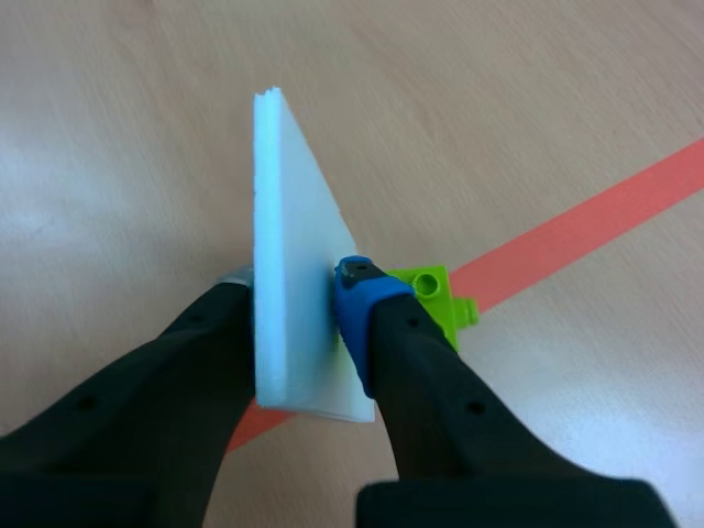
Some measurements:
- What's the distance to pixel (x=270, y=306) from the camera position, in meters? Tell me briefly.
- Approximately 0.085 m.
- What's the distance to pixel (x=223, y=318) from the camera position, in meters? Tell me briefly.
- Approximately 0.090 m.
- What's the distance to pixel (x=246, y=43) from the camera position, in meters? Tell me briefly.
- Approximately 0.226 m.
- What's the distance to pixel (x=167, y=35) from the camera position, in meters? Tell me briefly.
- Approximately 0.228 m.
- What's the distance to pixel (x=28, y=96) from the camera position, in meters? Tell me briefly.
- Approximately 0.211 m.
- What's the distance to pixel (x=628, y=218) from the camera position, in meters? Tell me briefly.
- Approximately 0.191 m.
